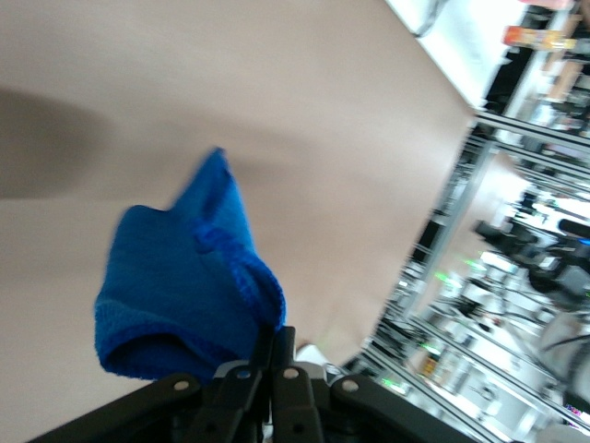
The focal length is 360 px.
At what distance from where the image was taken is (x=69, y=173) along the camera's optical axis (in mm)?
403

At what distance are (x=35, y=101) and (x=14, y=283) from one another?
21.0 centimetres

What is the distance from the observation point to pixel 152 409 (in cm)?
9.9

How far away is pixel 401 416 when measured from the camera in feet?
0.313

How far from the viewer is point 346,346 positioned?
1499mm

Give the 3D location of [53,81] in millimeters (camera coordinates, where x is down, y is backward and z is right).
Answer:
(-144, -356, -245)

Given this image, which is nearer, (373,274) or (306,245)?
(306,245)

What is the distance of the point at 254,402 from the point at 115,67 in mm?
410

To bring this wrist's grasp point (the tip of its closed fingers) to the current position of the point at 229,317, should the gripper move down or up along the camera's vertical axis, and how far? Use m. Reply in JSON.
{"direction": "up", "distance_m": 0.021}

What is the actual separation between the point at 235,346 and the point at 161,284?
52mm

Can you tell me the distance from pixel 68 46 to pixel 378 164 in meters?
0.771

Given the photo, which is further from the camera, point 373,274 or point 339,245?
point 373,274

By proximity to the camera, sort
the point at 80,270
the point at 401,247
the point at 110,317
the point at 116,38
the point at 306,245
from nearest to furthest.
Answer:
the point at 110,317
the point at 116,38
the point at 80,270
the point at 306,245
the point at 401,247

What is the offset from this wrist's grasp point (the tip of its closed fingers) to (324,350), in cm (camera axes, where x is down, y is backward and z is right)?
(39.6, -114.9, 11.0)

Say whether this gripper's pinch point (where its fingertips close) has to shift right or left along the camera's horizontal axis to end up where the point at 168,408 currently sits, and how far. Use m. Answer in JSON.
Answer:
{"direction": "left", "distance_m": 0.027}

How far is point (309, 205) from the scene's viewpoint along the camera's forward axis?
0.805 m

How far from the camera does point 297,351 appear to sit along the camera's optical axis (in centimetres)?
112.4

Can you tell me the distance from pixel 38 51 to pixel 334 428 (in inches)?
16.22

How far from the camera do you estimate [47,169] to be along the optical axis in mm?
385

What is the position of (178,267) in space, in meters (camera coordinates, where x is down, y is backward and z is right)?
(0.022, -0.185, -0.062)

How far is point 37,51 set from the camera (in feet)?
1.104

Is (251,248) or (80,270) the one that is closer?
(251,248)

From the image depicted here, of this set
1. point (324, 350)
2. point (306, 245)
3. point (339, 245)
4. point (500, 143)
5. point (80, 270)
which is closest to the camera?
point (80, 270)

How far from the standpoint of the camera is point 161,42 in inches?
16.39

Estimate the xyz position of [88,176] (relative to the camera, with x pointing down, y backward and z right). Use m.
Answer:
(-0.058, -0.420, -0.248)

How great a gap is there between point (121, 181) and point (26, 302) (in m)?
0.184

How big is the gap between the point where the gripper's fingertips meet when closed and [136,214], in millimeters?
126
